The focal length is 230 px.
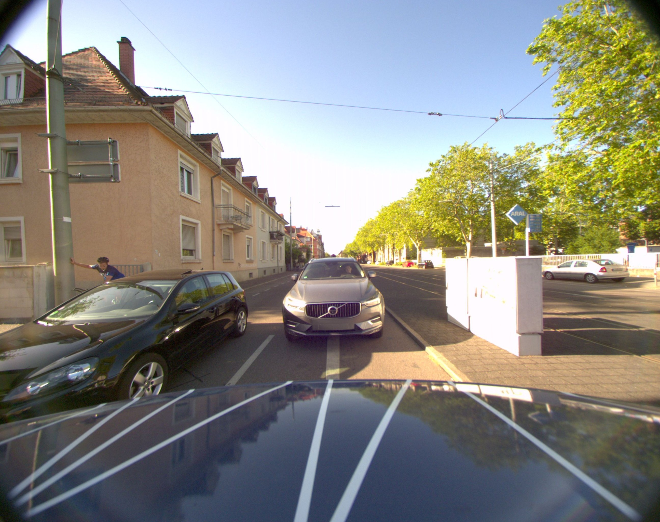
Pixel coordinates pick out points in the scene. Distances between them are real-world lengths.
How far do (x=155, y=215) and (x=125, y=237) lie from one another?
1385 millimetres

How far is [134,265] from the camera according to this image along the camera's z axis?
9258 mm

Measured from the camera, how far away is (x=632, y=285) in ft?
40.9

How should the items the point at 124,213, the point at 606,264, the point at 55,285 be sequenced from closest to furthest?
1. the point at 55,285
2. the point at 124,213
3. the point at 606,264

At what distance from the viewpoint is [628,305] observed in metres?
6.93

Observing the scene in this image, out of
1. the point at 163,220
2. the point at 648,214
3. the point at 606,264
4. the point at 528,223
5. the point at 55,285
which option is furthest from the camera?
the point at 648,214

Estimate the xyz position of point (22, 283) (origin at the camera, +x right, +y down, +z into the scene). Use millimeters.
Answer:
(-7705, 490, 5780)

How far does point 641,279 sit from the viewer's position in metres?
14.2

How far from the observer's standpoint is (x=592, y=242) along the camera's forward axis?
2070 cm

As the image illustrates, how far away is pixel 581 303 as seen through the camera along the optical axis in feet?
24.4

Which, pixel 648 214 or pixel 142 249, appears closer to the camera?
pixel 142 249

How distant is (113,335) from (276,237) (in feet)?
90.2

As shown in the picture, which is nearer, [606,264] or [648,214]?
[606,264]

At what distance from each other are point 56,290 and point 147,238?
3.89m

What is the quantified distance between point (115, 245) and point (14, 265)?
13.9 ft

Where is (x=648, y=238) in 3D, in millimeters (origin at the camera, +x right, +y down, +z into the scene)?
(57968, -4575, 42371)

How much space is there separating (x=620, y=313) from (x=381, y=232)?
60.2 m

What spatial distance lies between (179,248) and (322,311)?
33.2 ft

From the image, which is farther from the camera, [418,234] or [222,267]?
[418,234]

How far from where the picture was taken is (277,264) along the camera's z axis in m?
29.8

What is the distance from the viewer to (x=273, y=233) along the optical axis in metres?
27.0

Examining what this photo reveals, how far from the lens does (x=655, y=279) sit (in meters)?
11.3

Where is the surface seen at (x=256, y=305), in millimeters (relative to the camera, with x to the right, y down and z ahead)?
(-3041, 1693, 9356)
